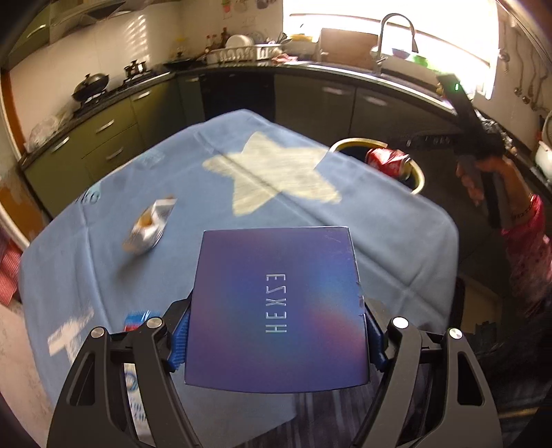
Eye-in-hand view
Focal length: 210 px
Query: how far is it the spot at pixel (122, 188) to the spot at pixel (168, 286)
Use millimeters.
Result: ~220mm
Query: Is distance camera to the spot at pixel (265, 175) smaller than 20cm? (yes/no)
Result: no
